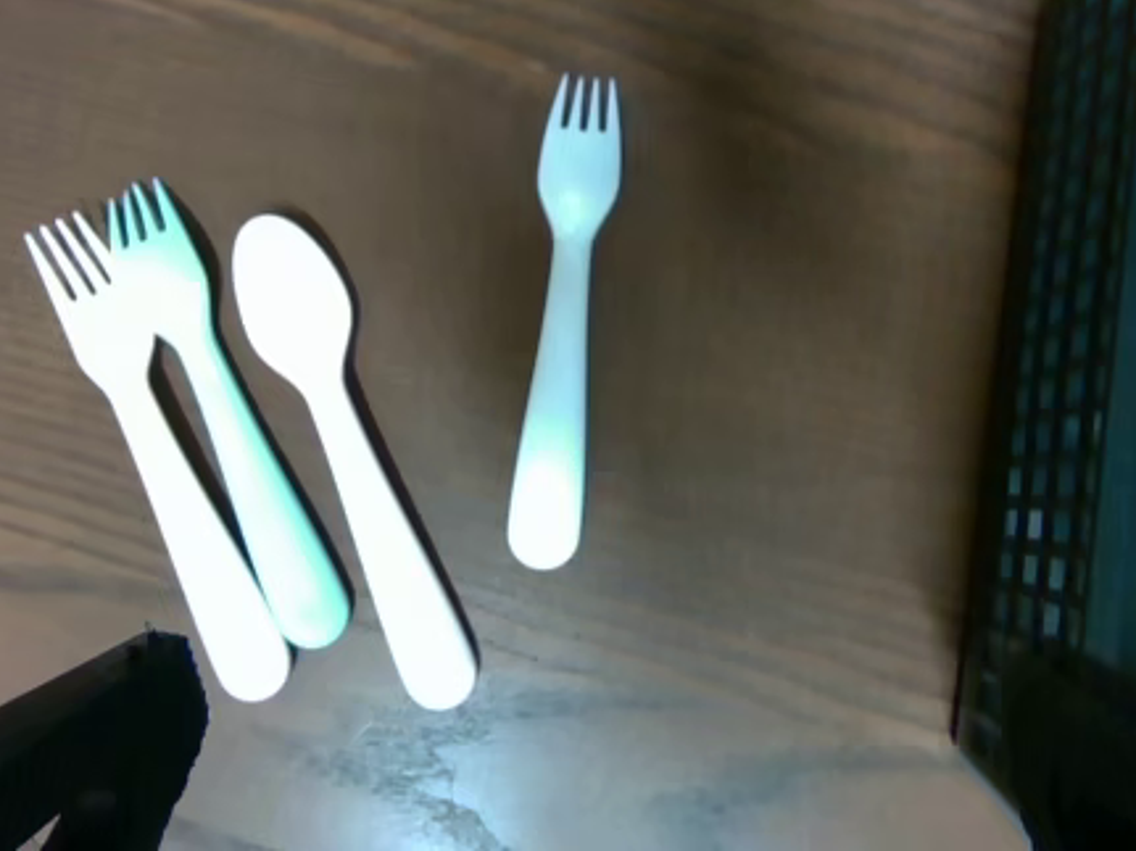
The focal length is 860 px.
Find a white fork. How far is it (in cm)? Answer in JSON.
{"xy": [583, 130], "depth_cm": 28.0}
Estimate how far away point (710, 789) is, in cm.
25.8
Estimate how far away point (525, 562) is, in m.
0.262
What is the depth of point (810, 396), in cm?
27.4
